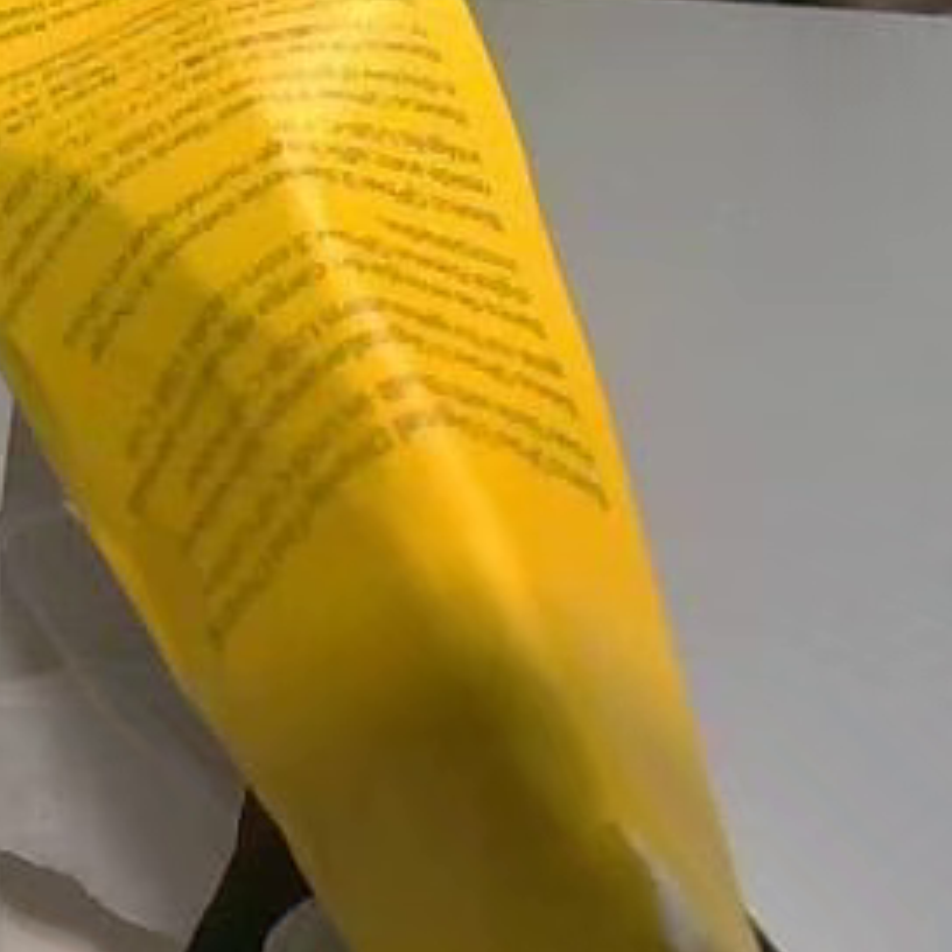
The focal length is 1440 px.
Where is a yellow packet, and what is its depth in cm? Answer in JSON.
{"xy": [162, 57], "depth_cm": 8.8}
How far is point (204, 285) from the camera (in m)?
0.076
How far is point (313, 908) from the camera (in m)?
0.071
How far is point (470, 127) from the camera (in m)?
0.088
